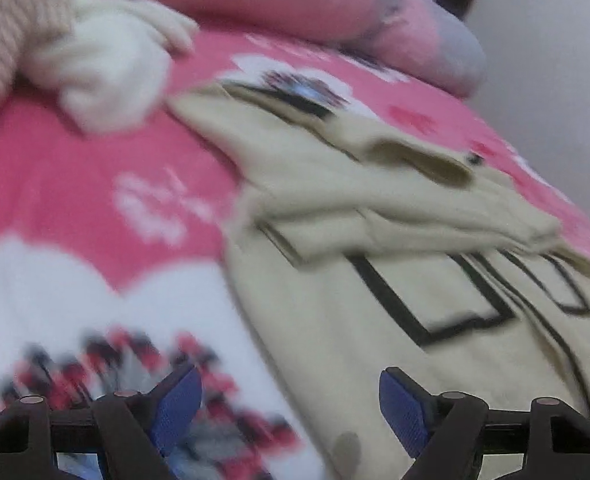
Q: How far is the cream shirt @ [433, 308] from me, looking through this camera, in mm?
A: 272 mm
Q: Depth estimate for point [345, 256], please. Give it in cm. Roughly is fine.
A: 28 cm
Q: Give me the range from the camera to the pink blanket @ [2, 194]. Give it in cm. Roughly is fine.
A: 22 cm
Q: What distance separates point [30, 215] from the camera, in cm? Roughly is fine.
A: 21 cm
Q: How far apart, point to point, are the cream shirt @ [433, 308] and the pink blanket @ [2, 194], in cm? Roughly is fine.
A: 28 cm
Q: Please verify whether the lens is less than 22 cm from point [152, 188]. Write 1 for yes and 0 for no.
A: 0
